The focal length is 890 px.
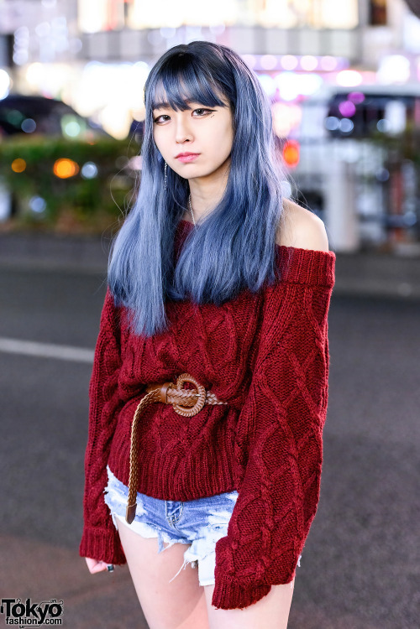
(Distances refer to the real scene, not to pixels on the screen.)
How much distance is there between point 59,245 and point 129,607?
10633 millimetres

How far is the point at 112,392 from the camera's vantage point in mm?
2518

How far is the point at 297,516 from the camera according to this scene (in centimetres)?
209

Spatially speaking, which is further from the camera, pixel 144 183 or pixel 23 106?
pixel 23 106

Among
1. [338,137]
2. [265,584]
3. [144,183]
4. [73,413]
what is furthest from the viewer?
[338,137]

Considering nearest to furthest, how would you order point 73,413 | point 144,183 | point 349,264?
point 144,183 < point 73,413 < point 349,264

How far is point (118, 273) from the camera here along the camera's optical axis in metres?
2.45

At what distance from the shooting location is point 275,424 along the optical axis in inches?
83.0

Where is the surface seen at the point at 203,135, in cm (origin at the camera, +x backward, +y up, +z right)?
(-221, 44, -2)

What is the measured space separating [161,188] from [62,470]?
312 cm

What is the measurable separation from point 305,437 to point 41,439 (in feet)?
12.5

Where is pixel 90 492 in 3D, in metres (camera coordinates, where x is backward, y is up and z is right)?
(-2.52, -0.50, -0.34)

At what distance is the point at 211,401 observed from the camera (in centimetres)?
224

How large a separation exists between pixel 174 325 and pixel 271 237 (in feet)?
1.13

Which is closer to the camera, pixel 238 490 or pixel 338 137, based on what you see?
pixel 238 490

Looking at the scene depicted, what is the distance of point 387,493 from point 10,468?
2179 mm

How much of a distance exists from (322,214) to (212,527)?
10679mm

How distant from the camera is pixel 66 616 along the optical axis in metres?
3.60

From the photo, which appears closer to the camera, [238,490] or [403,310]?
[238,490]

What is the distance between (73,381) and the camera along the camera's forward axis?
694 cm

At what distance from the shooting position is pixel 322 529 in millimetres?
4375

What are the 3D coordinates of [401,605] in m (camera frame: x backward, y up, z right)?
(-3.63, -1.19, 0.78)

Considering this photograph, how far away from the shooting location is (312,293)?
7.08ft
